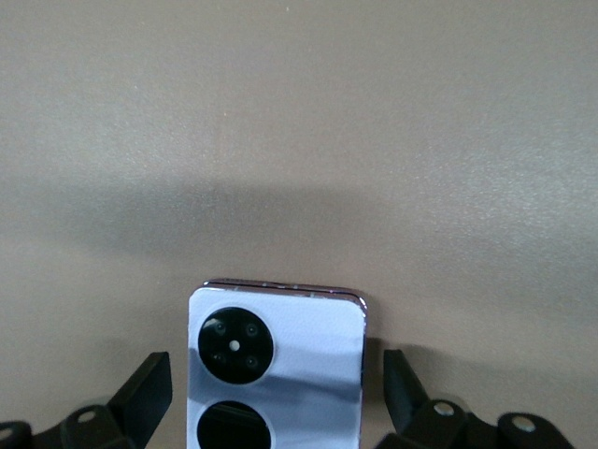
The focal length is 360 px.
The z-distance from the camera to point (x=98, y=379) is 173 mm.
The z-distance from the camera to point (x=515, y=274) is 142 mm.
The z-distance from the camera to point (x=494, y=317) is 144 mm.
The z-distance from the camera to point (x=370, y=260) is 151 mm.
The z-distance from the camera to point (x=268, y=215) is 157 mm.
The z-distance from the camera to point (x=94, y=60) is 166 mm.
